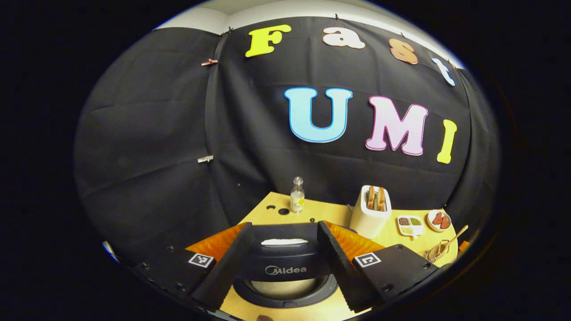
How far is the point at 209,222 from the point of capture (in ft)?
2.692

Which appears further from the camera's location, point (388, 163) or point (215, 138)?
point (215, 138)

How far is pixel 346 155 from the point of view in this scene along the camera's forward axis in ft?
2.157

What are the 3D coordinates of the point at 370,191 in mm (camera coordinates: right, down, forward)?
(310, 119, 455)

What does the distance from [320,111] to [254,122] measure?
0.358 metres

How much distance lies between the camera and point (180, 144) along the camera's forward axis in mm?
630

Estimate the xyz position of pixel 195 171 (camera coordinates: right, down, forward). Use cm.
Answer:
(-55.1, 6.3, 74.0)

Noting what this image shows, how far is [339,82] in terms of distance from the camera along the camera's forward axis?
1.792 feet

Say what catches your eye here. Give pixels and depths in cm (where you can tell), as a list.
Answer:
- table (330, 211): 64.1 cm
- small bottle (297, 196): 61.6 cm
- rice cooker (285, 265)

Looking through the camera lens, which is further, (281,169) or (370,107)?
(281,169)

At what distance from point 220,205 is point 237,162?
1.316ft

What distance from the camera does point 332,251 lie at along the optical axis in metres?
0.089

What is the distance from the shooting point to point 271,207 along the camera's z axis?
2.253 feet

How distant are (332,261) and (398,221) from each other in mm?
675

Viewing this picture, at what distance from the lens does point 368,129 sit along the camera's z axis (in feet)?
1.910

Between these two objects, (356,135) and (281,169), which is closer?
(356,135)

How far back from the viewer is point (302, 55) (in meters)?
0.540

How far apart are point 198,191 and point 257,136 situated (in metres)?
0.538
